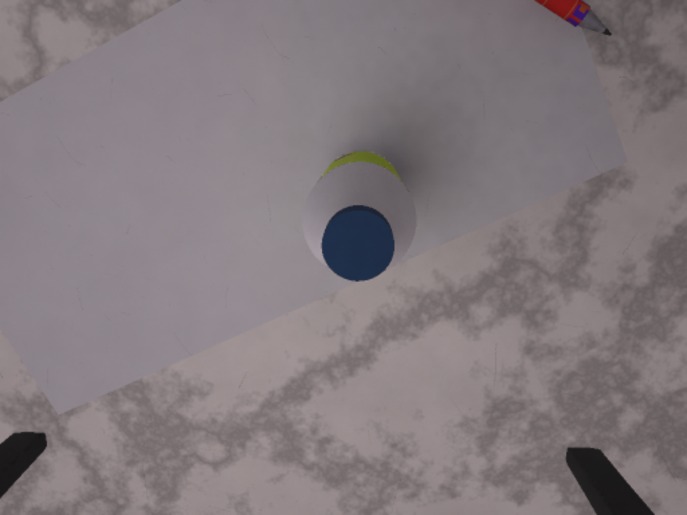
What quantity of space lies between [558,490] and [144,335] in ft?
1.194

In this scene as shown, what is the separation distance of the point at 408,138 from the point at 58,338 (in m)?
0.315

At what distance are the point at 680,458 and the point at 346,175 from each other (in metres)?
0.383

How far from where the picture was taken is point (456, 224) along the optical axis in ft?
1.252

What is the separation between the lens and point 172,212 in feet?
1.271

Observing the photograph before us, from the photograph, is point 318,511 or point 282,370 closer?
point 282,370

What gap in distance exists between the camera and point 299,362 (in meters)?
0.417

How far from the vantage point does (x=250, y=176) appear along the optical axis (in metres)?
0.378

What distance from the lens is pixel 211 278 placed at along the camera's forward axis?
400 millimetres

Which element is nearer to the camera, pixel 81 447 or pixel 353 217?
pixel 353 217

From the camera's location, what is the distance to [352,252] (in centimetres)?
21.5

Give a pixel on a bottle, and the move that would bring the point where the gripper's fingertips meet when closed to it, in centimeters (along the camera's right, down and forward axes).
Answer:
[358, 227], offset (1.5, -5.2, 10.2)

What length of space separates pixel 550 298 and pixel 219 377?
0.875 ft

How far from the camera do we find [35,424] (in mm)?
441

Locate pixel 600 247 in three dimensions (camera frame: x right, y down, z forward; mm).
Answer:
(189, -7, 384)

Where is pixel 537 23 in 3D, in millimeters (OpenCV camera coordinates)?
(128, -154, 345)

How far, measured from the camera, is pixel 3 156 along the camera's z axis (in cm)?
38.1

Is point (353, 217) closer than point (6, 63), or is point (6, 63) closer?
point (353, 217)
